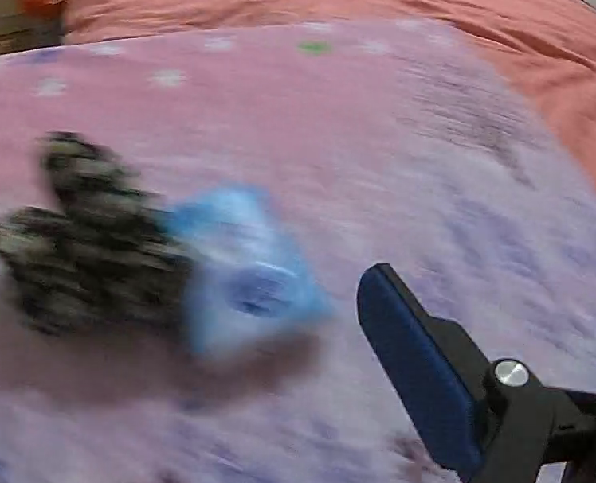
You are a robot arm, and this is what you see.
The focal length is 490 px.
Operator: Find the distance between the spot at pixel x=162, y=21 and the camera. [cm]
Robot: 81 centimeters, roughly.
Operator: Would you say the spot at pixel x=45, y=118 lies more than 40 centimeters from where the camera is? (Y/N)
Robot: N
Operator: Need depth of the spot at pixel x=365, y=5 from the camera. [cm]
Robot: It's roughly 93 centimeters from the lens.
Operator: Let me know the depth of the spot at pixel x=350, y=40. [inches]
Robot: About 13 inches from the camera.
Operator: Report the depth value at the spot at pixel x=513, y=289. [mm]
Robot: That's 214 millimeters.
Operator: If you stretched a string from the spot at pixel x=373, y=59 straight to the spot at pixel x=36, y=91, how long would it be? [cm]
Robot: Estimated: 23 centimeters.
